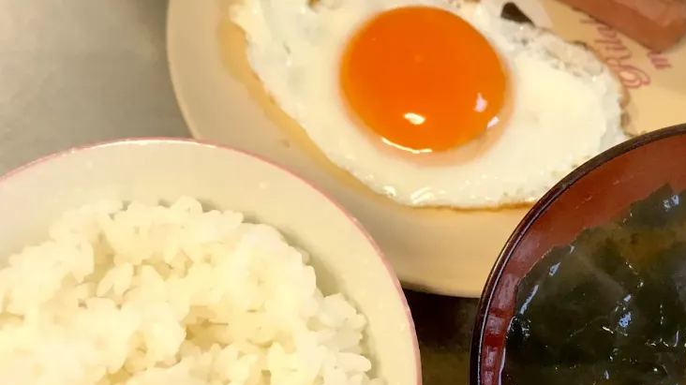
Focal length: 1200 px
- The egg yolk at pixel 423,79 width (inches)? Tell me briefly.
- The egg yolk at pixel 423,79 is roughly 1.6 inches across.
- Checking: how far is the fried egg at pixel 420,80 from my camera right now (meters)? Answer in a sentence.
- From where the picture was taken, the fried egg at pixel 420,80 is about 0.303 meters away.
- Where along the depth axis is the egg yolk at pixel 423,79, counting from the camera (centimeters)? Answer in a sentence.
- The range from the camera to the egg yolk at pixel 423,79 is 30.4 centimeters.
